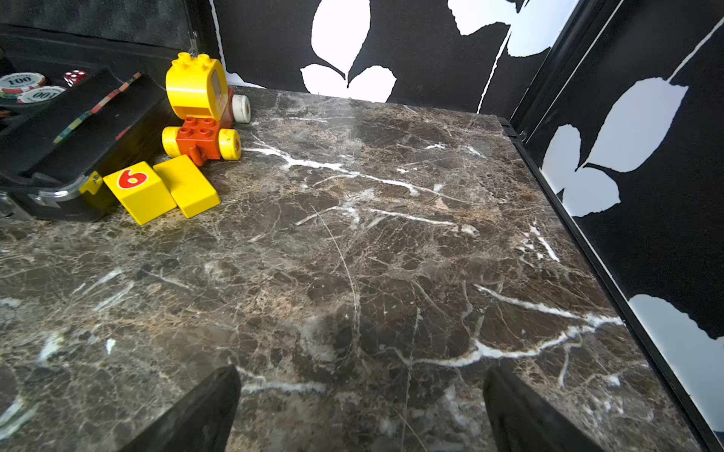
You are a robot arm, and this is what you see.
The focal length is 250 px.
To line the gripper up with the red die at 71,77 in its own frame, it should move 30.1 centimeters to the left and 10.4 centimeters up.
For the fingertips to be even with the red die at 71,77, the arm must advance 23.9 centimeters.
